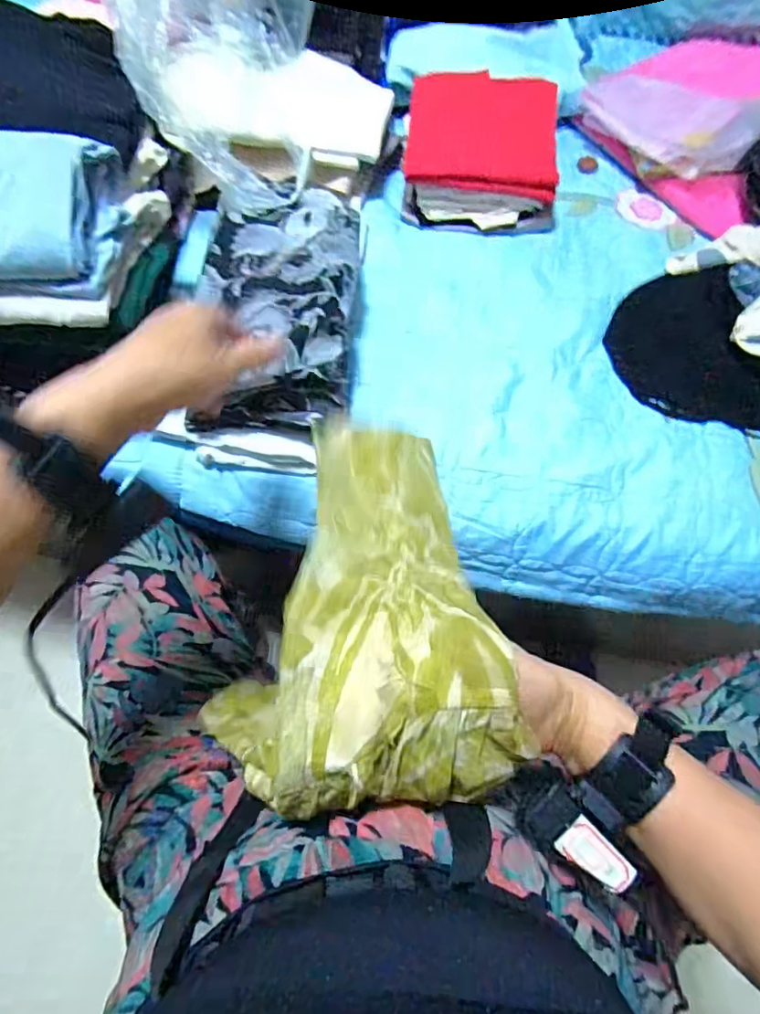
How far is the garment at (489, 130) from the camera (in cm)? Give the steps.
Edge pixels: (406, 139), (556, 138)
True span ≈ 19.4 cm
Span in the image = √((556 − 406)² + (139 − 138)²) = 150 px
Focal length ≈ 560 px
Depth = focal length × true span ÷ span in the image = 560 × 19.4 ÷ 150 = 72.4 cm
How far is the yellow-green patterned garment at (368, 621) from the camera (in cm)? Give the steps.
Edge pixels: (343, 422), (343, 810)
True span ≈ 29.6 cm
Span in the image = 810 − 422 = 388 px
Depth = focal length × true span ÷ span in the image = 560 × 29.6 ÷ 388 = 42.7 cm
